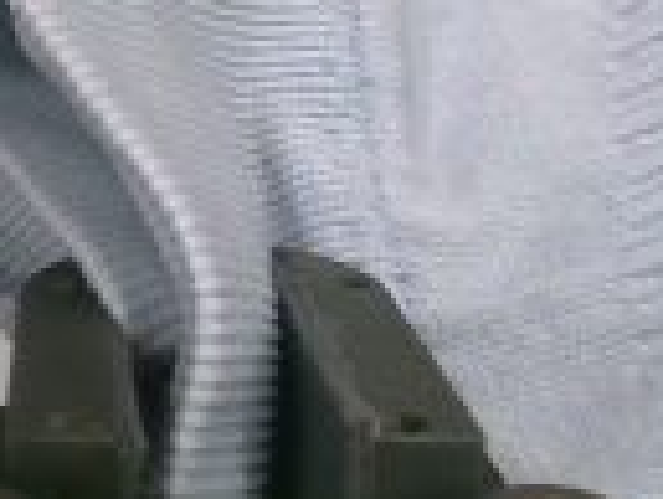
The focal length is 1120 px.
Do you think the spot at pixel <33, 141> or the spot at pixel <593, 300> is closer to the camera?
the spot at pixel <33, 141>
Measure the straight-line distance from the spot at pixel <33, 141> to the spot at pixel <609, 460>. [cm]
7.8 cm
What's the distance from my viewpoint to the spot at pixel <182, 424>? [cm]
8.8 cm
How far back from the lens is the spot at pixel <624, 136>? [cm]
17.4 cm
Along the viewing direction, how far away is the spot at pixel <506, 105>? [cm]
17.1 cm
